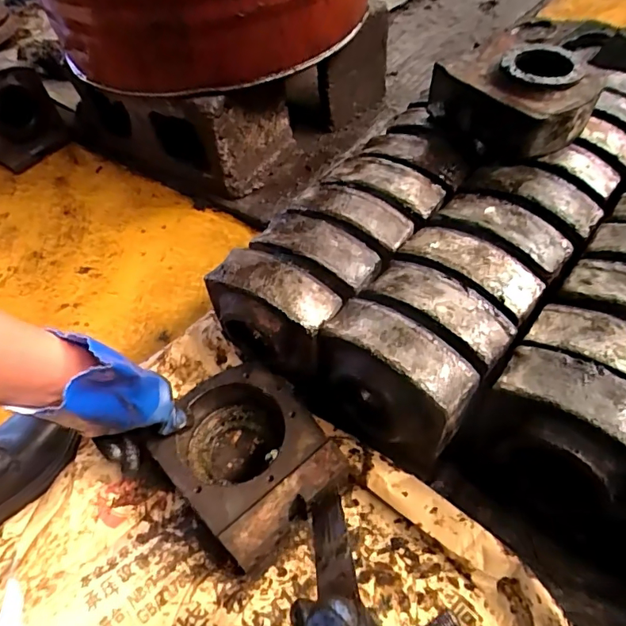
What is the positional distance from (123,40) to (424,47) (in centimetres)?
70.9

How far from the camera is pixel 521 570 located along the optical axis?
449mm

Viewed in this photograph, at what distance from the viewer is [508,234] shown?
53.5 cm

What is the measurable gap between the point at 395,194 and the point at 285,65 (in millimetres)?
306

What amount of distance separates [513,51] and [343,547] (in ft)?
1.968

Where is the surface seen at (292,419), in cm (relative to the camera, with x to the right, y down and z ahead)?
(-2.3, 11.9, 53.6)

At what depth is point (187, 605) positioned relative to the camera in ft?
1.584

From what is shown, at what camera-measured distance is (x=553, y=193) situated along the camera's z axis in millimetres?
557

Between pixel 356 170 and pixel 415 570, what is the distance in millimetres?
477

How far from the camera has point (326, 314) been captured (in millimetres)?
514

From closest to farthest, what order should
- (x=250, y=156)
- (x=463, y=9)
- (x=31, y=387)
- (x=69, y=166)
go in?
(x=31, y=387)
(x=250, y=156)
(x=69, y=166)
(x=463, y=9)

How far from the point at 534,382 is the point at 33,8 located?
6.420ft

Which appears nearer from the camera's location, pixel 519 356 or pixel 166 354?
pixel 519 356

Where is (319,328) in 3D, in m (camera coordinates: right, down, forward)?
(0.007, 0.016, 0.501)

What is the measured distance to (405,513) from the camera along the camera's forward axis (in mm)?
508

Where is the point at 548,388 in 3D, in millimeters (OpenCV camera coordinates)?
(208, 67, 424)

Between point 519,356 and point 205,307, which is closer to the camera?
point 519,356

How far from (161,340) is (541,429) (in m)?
0.519

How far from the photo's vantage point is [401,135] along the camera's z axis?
664 mm

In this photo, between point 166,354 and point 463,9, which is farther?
point 463,9

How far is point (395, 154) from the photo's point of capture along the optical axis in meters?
0.647

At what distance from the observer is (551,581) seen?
0.499 meters

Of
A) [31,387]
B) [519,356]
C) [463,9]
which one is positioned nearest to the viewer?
[31,387]
